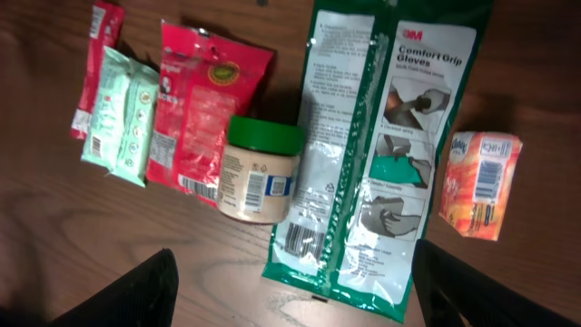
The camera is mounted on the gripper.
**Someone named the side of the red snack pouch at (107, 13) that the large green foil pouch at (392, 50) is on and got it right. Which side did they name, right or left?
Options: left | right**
right

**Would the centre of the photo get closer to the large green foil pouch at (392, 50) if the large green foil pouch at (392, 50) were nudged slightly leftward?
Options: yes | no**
yes

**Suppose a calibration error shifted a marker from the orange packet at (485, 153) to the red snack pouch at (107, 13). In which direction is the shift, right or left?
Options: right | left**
left

